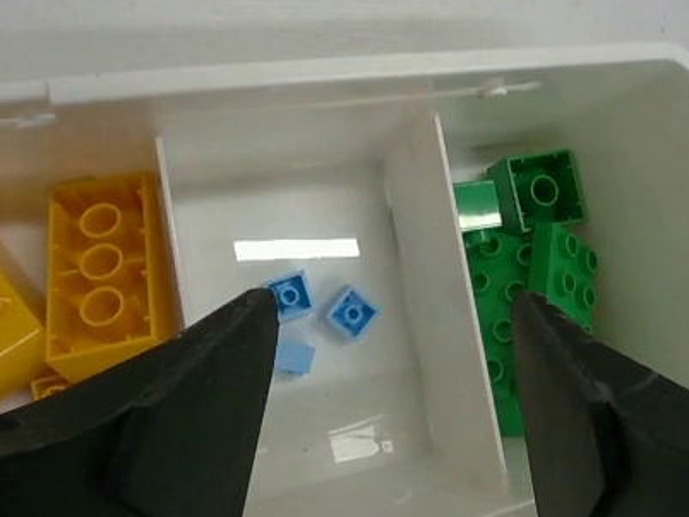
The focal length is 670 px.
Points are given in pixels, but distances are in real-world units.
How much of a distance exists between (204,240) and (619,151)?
0.162m

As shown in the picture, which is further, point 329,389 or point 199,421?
point 329,389

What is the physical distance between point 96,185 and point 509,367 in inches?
6.38

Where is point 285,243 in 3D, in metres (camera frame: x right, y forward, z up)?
(-0.023, 0.268, 0.006)

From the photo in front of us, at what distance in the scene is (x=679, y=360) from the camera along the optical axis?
23.7cm

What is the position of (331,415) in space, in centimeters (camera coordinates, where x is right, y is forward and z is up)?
(-0.4, 26.5, -6.1)

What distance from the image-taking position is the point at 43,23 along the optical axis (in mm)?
261

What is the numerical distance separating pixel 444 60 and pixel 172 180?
11.0 centimetres

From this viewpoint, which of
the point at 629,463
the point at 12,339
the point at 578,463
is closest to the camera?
the point at 629,463

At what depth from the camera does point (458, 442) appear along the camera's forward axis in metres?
0.243

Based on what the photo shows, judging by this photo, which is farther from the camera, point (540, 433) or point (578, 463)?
point (540, 433)

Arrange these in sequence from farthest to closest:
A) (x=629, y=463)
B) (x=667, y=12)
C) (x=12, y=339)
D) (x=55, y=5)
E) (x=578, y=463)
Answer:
(x=667, y=12)
(x=55, y=5)
(x=12, y=339)
(x=578, y=463)
(x=629, y=463)

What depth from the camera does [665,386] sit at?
0.086 metres

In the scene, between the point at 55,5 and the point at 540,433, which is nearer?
the point at 540,433

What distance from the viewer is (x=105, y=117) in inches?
7.20

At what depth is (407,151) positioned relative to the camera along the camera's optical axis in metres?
0.245

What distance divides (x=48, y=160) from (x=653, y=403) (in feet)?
0.617

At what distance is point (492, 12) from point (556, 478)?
0.254 m

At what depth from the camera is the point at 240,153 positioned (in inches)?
9.12

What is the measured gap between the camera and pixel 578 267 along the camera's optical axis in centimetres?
26.1

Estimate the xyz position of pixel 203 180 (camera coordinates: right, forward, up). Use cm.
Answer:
(-5.2, 25.5, 2.9)

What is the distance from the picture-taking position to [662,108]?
0.734 ft

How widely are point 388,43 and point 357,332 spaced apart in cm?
12.7
